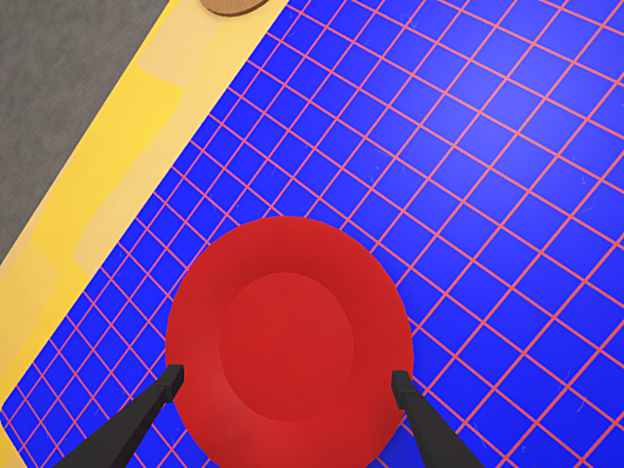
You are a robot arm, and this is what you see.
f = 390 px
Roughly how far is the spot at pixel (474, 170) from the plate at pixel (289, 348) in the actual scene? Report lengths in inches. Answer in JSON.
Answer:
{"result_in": 6.4}
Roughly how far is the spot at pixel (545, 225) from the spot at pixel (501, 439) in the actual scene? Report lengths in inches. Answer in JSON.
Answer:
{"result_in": 4.8}
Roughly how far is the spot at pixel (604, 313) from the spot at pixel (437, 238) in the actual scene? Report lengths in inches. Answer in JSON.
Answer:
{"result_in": 3.7}
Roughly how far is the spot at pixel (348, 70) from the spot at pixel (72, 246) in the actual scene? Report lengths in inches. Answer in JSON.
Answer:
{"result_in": 10.7}
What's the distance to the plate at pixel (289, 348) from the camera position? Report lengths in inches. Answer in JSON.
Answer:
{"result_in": 10.1}
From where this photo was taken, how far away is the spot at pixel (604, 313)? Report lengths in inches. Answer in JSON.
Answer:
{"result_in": 8.2}
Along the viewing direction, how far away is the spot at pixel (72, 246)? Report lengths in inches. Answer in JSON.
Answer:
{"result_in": 13.2}
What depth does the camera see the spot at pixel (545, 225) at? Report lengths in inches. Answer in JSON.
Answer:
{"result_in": 8.7}
